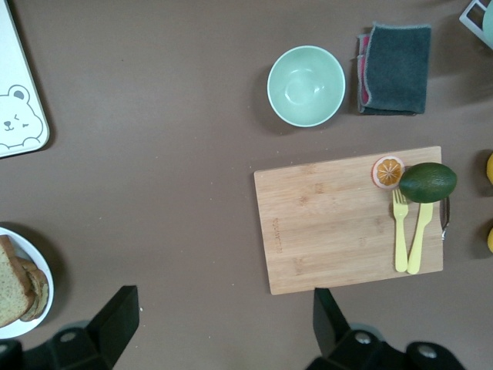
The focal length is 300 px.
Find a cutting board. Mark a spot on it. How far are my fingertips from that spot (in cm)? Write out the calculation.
Where the fingertips would meet: at (228, 294), depth ≈ 16.4 cm
Cutting board: at (327, 219), depth ≈ 53.7 cm
Forward = object depth - fingertip depth = 53.7 - 16.4 = 37.3 cm
Right of the fingertips ≈ 15.4 cm
Down from the fingertips ≈ 0.0 cm
Total distance = √(forward² + right² + down²) = √(37.3² + 15.4² + 0.0²) = 40.4 cm
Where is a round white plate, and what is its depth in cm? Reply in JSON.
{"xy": [26, 250], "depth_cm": 53.0}
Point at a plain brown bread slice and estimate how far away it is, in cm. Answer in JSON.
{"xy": [16, 293], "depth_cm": 50.5}
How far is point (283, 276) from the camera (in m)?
0.558
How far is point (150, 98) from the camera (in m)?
0.510
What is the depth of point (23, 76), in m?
0.496
